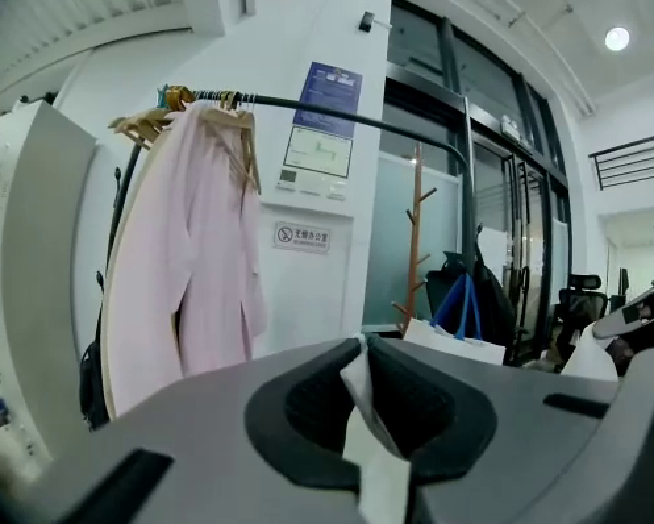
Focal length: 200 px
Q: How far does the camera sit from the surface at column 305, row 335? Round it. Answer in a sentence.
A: The camera is 91 cm from the surface at column 305, row 335.
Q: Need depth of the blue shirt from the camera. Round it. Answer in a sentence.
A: I can't tell, because I don't see any blue shirt.
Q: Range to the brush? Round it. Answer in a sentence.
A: This photo doesn't show any brush.
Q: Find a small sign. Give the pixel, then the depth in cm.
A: column 303, row 238, 89 cm
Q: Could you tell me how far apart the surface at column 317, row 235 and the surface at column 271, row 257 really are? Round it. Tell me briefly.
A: Approximately 22 cm.
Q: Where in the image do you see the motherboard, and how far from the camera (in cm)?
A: I don't see the motherboard anywhere in the frame.
